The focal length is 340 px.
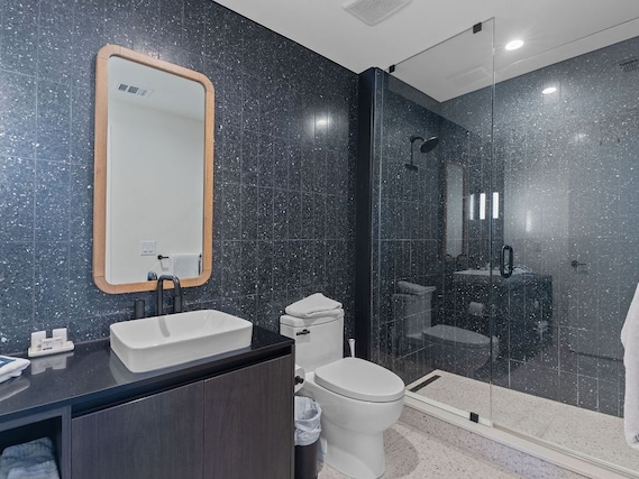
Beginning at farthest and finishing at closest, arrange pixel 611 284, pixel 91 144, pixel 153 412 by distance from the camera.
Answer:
1. pixel 611 284
2. pixel 91 144
3. pixel 153 412

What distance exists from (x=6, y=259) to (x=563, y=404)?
128 inches

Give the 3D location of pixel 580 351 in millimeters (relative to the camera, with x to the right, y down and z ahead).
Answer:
(1796, 774, 2329)

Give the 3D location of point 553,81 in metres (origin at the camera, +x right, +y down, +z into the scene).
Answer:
(1.67, -1.13, 2.41)

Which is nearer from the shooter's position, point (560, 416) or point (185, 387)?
point (185, 387)

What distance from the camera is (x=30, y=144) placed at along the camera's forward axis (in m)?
1.31

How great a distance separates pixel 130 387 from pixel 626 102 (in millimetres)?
3032

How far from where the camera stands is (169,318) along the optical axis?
1550 mm

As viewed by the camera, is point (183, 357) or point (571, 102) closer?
point (183, 357)

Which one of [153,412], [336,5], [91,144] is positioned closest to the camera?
[153,412]

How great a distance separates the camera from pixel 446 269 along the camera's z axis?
2.62m

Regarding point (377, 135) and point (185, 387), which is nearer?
point (185, 387)

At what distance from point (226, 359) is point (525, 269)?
7.48 feet

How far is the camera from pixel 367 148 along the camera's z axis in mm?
2528

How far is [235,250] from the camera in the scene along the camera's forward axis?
187cm

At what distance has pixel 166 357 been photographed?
116 cm

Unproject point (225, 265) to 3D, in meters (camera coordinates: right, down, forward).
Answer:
(-0.51, 0.14, 1.84)

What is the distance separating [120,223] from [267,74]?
1.19 metres

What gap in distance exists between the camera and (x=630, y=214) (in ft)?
6.89

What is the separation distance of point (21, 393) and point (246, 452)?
0.75m

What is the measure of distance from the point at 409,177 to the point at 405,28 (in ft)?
3.31

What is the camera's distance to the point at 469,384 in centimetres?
250

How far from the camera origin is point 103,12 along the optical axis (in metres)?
1.46
